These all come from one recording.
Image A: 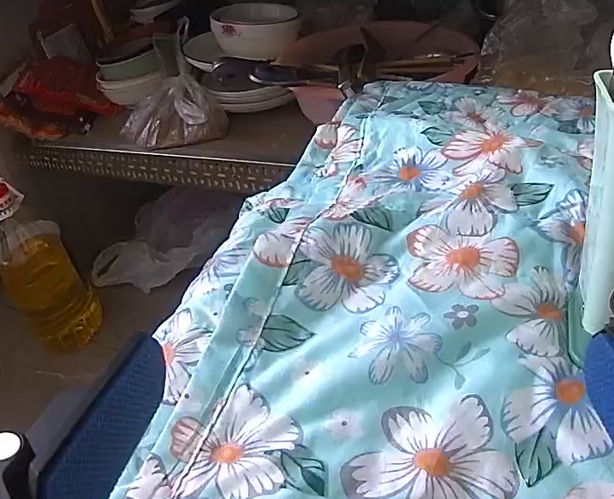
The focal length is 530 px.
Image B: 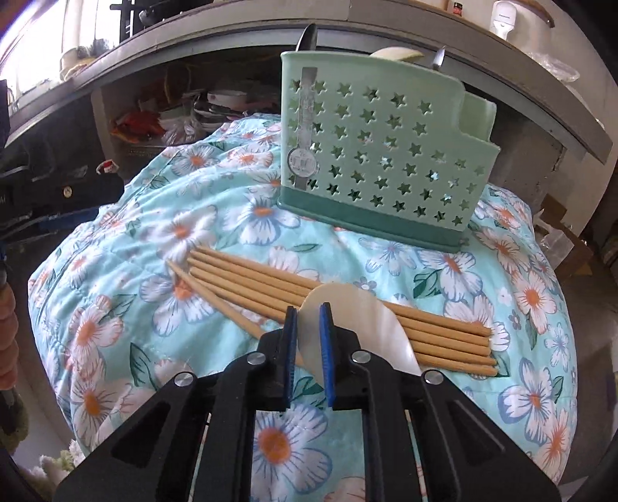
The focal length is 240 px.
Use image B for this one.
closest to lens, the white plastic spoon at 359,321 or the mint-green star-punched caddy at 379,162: the white plastic spoon
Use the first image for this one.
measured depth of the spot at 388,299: 297 mm
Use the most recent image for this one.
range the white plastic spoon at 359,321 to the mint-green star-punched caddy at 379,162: 114 mm
